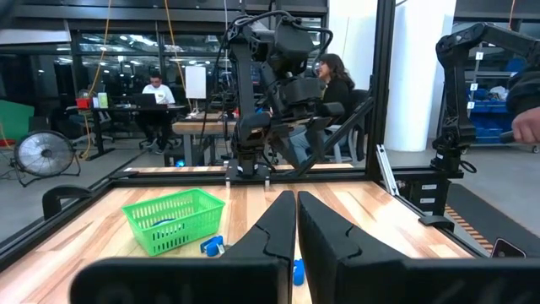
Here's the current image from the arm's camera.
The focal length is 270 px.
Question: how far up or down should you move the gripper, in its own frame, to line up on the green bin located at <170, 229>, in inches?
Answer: Down 8 in

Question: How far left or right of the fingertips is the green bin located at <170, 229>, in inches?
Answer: Left 7 in

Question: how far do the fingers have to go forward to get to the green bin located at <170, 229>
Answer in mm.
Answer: Approximately 277 mm

